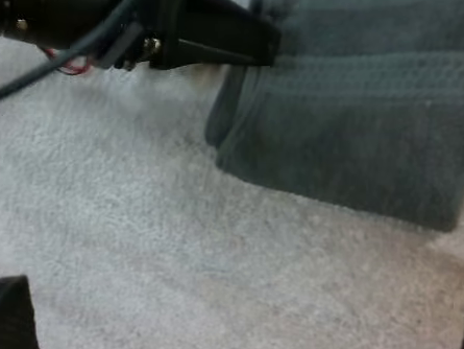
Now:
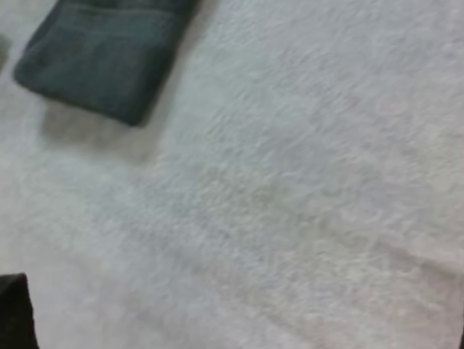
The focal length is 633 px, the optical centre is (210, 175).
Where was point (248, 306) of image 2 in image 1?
[139, 272]
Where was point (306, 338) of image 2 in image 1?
[197, 296]
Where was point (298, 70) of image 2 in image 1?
hidden
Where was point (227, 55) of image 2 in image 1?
hidden
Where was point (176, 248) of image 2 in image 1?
[62, 222]
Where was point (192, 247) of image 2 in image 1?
[78, 219]
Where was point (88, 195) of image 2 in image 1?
out of view
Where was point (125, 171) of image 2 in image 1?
[1, 149]
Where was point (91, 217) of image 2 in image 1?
out of view
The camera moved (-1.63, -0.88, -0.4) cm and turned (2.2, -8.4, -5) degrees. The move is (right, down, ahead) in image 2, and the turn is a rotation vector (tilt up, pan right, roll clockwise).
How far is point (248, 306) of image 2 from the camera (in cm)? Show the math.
In image 1: (139, 272)
Lens distortion: small
Corrected for the turn = (139, 272) rotated by (-2.2, 8.4, 5) degrees = (223, 294)
Shift in x = 223 - 248 = -25 px
Pixels from centre = 223 - 210 = 13 px
Depth = (focal length × move right - pixels from centre × move ahead) / shift = (633 × (-1.63) - 13 × (-0.4)) / (-25) = (-1031.79 - (-5.2)) / (-25) = -1026.59 / (-25) = 41.1 cm
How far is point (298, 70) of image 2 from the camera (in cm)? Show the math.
In image 1: hidden, so can't triangulate
Depth by eye ≈ 44.6 cm
